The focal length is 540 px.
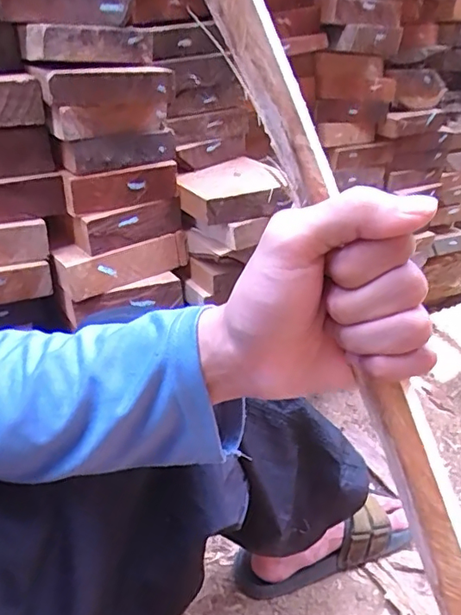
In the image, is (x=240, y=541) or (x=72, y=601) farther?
(x=240, y=541)

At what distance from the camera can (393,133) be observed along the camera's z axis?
2.554 feet

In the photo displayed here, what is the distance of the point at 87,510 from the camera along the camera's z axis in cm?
36.2

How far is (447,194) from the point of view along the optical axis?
94.7 cm

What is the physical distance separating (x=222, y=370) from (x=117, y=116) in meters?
0.373

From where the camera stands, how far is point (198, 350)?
0.901ft

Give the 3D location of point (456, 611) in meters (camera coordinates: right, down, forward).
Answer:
(0.120, 0.162, 0.282)

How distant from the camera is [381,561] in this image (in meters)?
0.735

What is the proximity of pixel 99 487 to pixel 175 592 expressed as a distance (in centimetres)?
12.4

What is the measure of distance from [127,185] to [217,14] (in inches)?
13.88

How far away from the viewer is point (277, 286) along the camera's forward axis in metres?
0.229

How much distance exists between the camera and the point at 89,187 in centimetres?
55.1

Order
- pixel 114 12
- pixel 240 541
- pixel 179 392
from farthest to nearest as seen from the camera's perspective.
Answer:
pixel 240 541, pixel 114 12, pixel 179 392

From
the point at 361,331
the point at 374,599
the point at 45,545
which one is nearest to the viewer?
the point at 361,331

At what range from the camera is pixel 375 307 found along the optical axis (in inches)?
9.04

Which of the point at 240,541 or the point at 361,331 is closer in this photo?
the point at 361,331

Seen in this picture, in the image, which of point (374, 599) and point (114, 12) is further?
point (374, 599)

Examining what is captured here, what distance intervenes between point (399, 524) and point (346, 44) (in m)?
0.658

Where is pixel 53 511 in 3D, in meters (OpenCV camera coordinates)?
(-0.118, 0.136, 0.358)

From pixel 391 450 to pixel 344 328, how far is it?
3.07 inches

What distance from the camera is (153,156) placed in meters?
0.582

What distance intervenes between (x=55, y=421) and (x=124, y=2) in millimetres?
408

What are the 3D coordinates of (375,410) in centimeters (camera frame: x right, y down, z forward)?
(7.3, 5.2, 26.6)
